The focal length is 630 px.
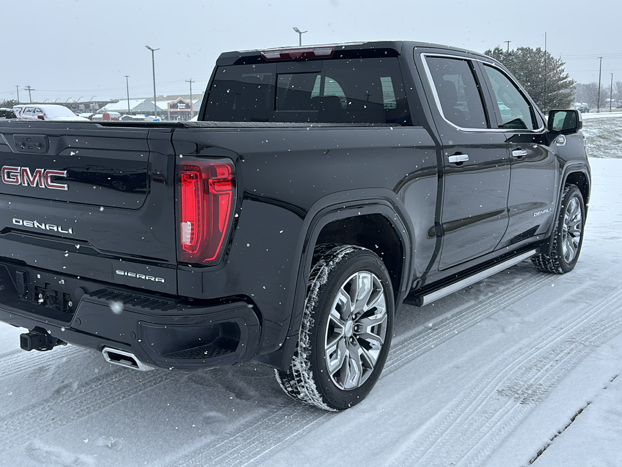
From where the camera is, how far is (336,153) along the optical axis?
3.08 metres

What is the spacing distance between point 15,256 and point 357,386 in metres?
1.88

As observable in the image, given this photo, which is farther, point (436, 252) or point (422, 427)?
point (436, 252)

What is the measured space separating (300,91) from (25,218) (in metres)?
2.13

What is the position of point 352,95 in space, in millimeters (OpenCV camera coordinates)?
(274, -913, 4171)

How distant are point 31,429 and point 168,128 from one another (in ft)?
5.49

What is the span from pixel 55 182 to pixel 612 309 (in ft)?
14.0

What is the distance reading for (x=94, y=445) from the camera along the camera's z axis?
2874 millimetres

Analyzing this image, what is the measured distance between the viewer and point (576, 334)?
4.49m

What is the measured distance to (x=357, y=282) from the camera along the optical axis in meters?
3.30

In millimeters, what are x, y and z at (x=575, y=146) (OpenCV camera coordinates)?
(2485, -818, 6080)

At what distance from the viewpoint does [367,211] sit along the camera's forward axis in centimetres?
325

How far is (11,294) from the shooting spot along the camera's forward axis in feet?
10.0

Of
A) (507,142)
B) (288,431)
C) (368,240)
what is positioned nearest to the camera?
(288,431)

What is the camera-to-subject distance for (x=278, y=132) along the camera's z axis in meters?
2.81

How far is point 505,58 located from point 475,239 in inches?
2047

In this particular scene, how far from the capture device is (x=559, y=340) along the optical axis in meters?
4.37

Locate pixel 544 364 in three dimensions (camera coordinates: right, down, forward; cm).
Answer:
(143, 80, 395)

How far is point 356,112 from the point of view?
413 centimetres

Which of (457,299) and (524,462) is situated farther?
(457,299)

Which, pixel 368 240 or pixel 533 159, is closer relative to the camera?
pixel 368 240

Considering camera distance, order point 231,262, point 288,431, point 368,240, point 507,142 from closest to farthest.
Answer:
point 231,262 → point 288,431 → point 368,240 → point 507,142

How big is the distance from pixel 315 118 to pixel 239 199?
1.87m
